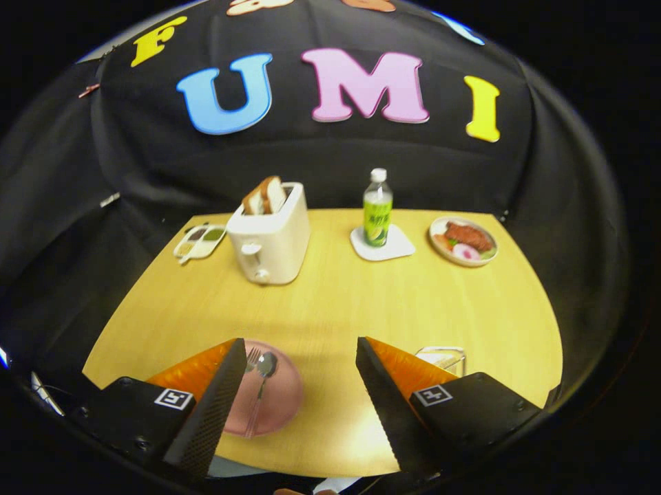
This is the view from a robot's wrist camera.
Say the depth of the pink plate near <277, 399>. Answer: 256 millimetres
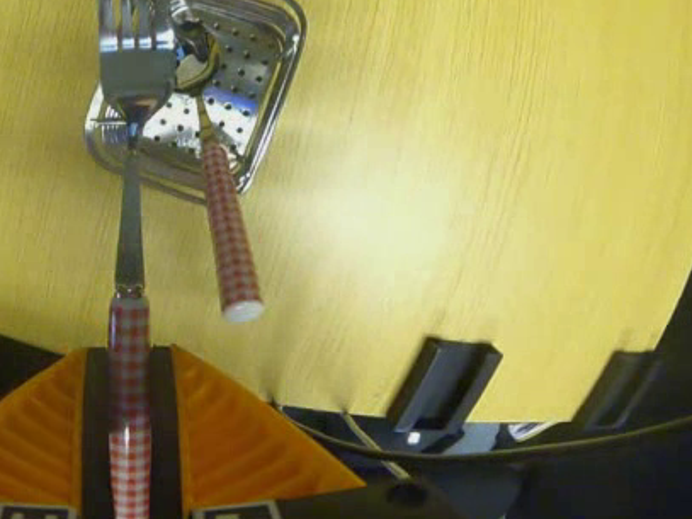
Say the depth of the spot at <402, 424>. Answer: 371 millimetres
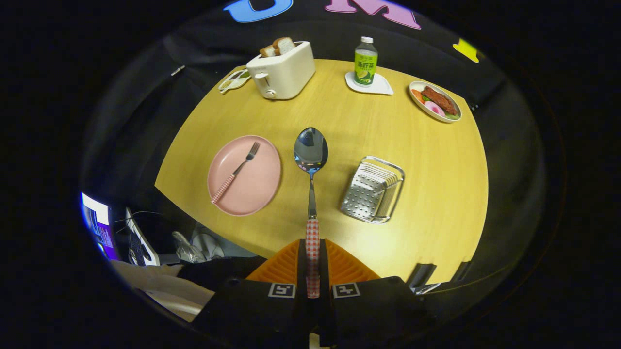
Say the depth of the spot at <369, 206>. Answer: 290 millimetres
